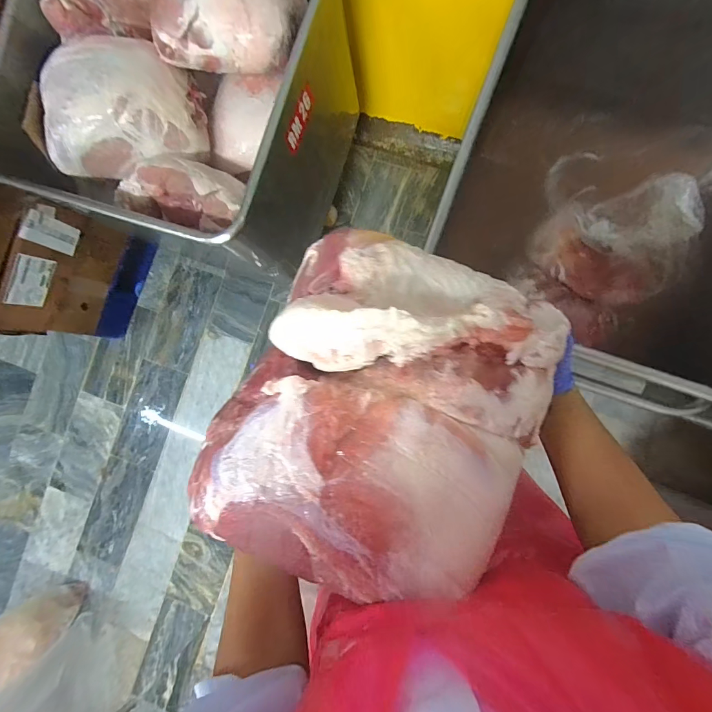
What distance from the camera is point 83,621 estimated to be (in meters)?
1.376

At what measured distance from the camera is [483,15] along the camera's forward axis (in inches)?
32.81

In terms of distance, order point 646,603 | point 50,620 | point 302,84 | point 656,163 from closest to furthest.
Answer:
point 646,603
point 302,84
point 656,163
point 50,620

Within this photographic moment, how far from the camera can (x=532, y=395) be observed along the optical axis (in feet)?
1.101

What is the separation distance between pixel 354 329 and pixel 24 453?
6.171 ft

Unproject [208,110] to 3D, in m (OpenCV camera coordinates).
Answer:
(-0.347, -0.577, 0.849)

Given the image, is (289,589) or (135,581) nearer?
(289,589)

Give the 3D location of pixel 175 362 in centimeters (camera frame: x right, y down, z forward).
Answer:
(-72.4, 2.7, 144.8)

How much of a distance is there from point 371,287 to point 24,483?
1.945 metres

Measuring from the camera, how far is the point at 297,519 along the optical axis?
29.9 centimetres

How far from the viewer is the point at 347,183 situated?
1.299m

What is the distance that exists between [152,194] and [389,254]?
68.0 cm

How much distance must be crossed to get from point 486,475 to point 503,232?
33.54 inches

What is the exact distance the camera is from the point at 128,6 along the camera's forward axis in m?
0.771

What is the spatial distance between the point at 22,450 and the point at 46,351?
0.417 metres

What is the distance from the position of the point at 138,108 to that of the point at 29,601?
71.27 inches

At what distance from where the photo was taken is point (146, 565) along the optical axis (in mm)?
1448

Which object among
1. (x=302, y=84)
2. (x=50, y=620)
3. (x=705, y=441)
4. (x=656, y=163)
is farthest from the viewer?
(x=50, y=620)

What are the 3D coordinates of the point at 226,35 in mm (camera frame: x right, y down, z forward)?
(-245, -606, 681)

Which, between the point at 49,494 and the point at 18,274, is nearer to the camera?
the point at 18,274

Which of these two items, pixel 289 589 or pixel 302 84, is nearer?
pixel 289 589

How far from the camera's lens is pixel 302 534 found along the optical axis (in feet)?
0.989

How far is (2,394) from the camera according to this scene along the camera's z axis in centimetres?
147.5
